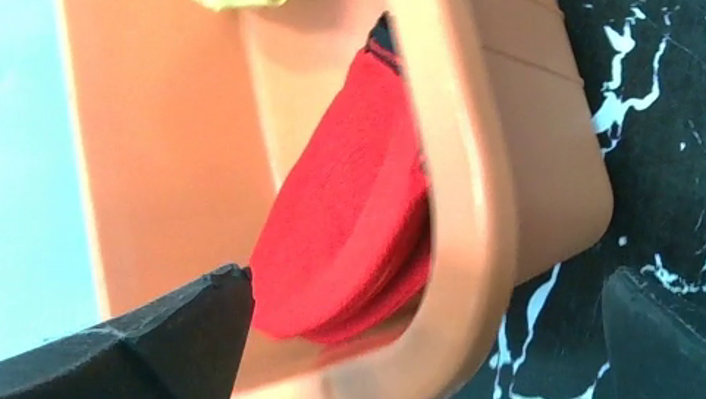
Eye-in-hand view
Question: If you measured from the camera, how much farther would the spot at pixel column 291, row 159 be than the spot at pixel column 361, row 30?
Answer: 6.2 cm

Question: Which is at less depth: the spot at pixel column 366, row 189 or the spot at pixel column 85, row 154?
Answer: The spot at pixel column 366, row 189

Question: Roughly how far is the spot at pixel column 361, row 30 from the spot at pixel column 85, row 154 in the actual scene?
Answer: 16.0 cm

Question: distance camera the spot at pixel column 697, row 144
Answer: 18.8 cm

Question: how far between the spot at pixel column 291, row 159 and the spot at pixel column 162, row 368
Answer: 28.0 cm

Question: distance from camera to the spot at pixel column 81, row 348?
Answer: 10.1 cm

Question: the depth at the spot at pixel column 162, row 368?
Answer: 11.0 cm

